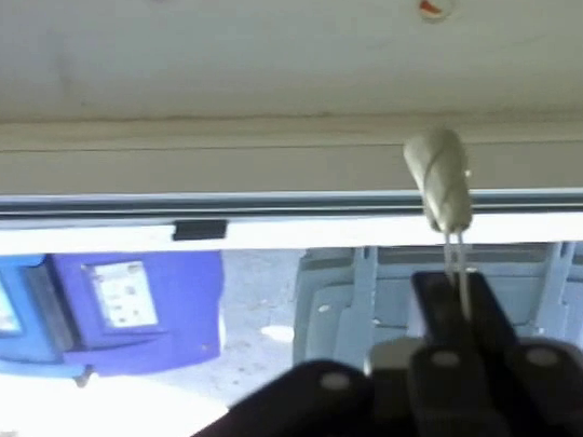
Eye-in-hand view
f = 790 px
Question: What's the range from the camera to point column 319, row 398?
Options: 1 inch | 2 inches | 5 inches | 9 inches
Answer: 5 inches

Question: how far away is point column 319, row 398 from point column 234, row 38
Options: 8 inches | 13 inches
Answer: 13 inches

Question: Let me check the distance from point column 208, row 81 to point column 53, row 56.
Options: 2 inches | 3 inches
Answer: 3 inches

Question: How far away from the viewer does point column 53, row 56 sit?
Options: 17 inches | 11 inches
Answer: 17 inches

Question: Does point column 266, row 203 sit beyond the 9 inches mark from the camera?
Options: Yes | No
Answer: Yes

Question: How far off is point column 503, row 19 from whoever took this picture?
Options: 29 inches | 16 inches
Answer: 16 inches

Question: How far from the camera would you say point column 208, row 81 is?
Options: 17 inches | 28 inches
Answer: 17 inches

